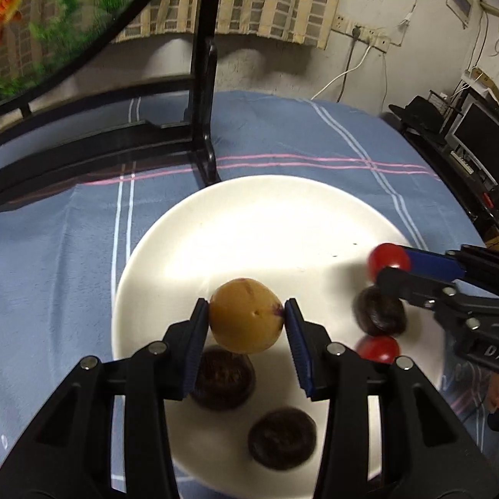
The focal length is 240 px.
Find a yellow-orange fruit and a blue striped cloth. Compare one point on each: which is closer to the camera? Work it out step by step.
Yellow-orange fruit: pixel (246, 316), depth ≈ 10.8 cm
Blue striped cloth: pixel (54, 250), depth ≈ 16.4 cm
Depths: 10.8 < 16.4
Answer: yellow-orange fruit
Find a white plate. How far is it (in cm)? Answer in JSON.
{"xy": [246, 230], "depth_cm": 19.6}
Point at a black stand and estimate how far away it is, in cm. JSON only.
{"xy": [204, 115], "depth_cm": 19.3}
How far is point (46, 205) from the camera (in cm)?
19.0
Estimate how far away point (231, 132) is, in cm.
28.5
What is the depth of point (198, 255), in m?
0.18
